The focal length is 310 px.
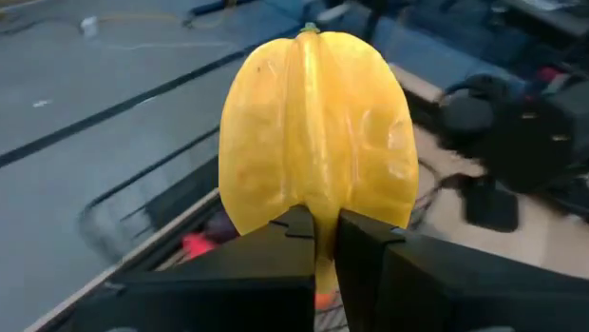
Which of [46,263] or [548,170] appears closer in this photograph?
[548,170]

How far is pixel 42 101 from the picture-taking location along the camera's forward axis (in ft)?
5.51

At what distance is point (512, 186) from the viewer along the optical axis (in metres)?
0.26

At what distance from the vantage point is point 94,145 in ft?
5.02

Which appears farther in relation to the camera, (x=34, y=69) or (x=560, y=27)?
(x=34, y=69)

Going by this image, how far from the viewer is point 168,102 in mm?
1883

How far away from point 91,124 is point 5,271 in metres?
0.84

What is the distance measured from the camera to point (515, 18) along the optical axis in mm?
846

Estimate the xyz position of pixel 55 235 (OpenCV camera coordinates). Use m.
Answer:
(-0.897, 0.261, 1.153)

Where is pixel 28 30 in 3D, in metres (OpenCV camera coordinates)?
(-1.850, -0.938, 2.173)

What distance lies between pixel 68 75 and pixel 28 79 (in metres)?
0.19

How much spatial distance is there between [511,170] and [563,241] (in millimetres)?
358

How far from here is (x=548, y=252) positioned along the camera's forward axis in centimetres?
46.9

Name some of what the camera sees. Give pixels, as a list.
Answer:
- starfruit (315, 149)

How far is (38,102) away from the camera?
1666 mm

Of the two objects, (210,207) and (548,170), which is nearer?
(548,170)

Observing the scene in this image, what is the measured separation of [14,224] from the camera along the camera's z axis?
45.19 inches

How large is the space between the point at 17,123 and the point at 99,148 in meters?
0.43
